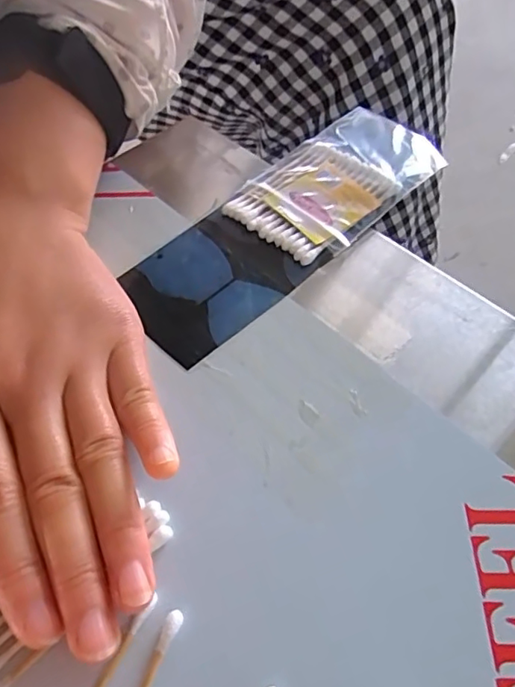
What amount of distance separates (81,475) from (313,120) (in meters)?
0.324

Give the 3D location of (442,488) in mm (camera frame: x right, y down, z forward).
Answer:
(64, 50, 188)

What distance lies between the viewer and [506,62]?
1.217 meters

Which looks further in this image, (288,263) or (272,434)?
(288,263)

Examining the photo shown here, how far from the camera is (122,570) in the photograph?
161mm

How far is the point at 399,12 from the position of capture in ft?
1.135

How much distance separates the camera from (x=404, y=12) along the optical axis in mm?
348

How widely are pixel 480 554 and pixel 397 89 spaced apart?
0.312 meters

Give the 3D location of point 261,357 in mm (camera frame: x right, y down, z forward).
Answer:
(2, 6, 220)

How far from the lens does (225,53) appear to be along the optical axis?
1.226 ft

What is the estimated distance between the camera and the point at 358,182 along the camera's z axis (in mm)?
272

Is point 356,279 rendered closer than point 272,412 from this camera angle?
No

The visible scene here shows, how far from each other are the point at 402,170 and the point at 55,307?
0.185 metres

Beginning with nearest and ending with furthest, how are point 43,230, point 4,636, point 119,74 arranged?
point 4,636 < point 43,230 < point 119,74

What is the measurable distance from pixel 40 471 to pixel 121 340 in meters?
0.056

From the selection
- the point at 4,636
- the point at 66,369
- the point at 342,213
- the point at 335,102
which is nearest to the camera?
the point at 4,636

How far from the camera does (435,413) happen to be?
20.3 cm

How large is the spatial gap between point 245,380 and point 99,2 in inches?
6.70

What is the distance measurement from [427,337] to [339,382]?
0.143ft

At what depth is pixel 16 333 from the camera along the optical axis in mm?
188

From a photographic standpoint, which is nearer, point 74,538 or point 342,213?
point 74,538

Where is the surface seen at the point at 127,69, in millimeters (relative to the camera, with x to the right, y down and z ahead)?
(-56, -118, 234)

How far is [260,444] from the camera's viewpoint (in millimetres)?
199
